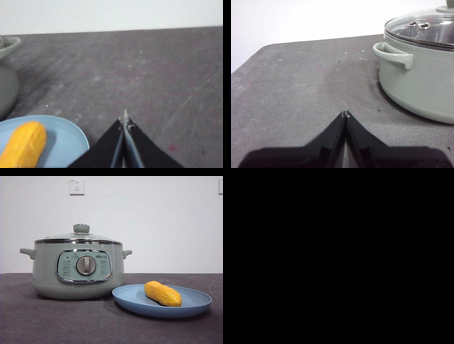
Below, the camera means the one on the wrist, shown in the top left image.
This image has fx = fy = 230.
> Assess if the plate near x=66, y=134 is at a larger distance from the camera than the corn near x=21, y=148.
yep
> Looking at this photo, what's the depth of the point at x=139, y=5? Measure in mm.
719 mm
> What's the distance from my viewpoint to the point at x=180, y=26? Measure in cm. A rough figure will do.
72 cm
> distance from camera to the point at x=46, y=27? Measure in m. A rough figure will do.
0.83 m
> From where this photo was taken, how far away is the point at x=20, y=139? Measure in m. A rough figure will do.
0.30 m
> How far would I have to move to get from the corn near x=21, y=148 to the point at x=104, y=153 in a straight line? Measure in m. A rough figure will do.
0.22 m
